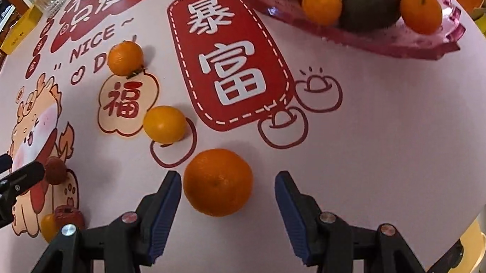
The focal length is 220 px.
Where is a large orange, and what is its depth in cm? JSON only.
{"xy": [218, 178], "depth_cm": 12.9}
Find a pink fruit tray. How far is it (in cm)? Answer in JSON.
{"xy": [265, 4], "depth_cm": 12.9}
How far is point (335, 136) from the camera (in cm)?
15.6
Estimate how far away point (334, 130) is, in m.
0.158
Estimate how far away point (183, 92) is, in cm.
19.8
